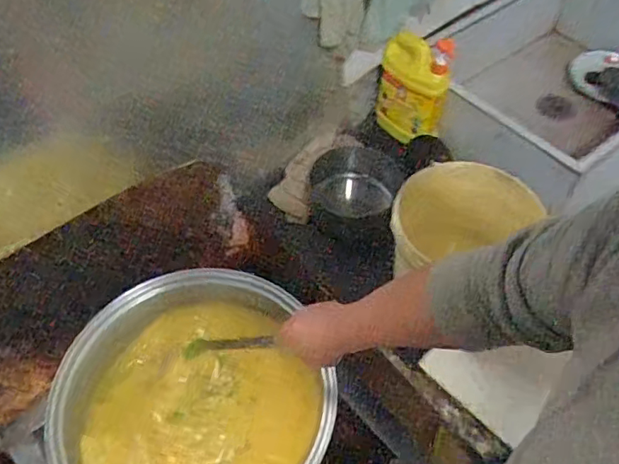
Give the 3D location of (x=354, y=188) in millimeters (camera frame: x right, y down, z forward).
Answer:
(100, -96, 1253)

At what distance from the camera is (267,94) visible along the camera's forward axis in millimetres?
1135

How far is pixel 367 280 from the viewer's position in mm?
1378

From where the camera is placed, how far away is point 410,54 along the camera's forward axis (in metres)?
1.144

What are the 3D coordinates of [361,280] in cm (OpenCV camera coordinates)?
(12.8, 11.8, 138.3)

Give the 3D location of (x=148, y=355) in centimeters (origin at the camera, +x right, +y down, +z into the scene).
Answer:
(-30.4, 23.3, 107.0)

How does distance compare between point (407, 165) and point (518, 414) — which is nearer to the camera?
point (518, 414)

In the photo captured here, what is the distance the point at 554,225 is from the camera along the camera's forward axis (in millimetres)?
462

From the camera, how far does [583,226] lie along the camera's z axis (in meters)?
0.433

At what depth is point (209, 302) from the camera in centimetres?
108.0

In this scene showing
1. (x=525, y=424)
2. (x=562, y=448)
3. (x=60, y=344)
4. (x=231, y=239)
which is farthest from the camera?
(x=231, y=239)

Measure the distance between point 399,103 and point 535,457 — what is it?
1003mm

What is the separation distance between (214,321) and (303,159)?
1.350 ft

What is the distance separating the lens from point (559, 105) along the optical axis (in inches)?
57.75

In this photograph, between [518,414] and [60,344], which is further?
[60,344]

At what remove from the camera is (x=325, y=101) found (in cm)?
122.3

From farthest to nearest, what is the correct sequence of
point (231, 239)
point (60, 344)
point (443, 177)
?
point (231, 239) > point (60, 344) > point (443, 177)

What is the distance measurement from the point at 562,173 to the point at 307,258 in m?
0.583

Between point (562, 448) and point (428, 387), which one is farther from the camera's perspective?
point (428, 387)

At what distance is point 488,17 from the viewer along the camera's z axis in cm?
145.2

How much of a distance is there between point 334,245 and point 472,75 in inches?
23.22

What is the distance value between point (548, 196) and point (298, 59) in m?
0.543

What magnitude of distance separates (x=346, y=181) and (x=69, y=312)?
0.631m
